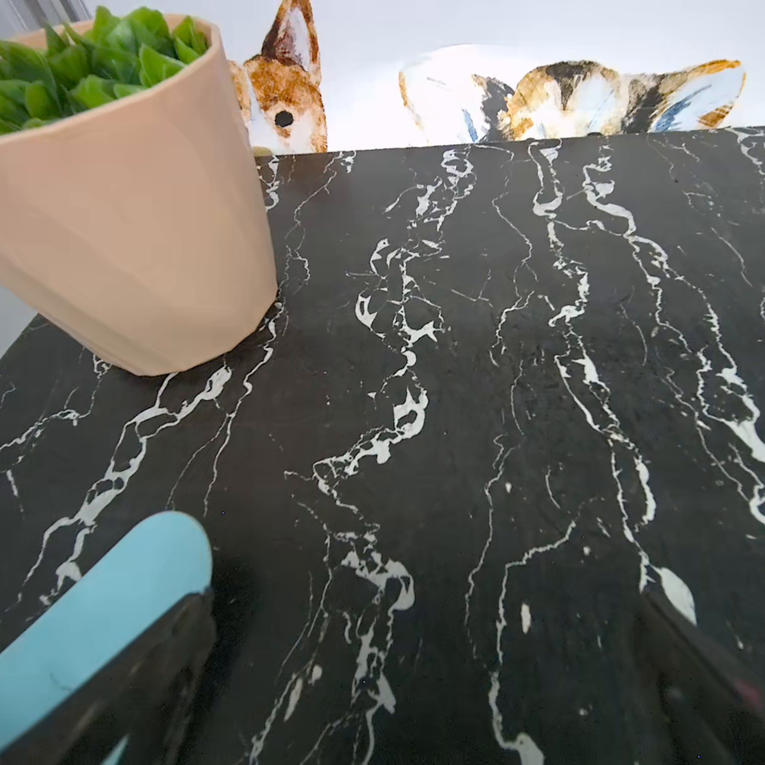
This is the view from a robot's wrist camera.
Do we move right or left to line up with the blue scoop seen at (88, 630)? left
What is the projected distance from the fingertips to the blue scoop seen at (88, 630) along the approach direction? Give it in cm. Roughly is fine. 3 cm
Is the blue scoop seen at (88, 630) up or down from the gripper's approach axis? down
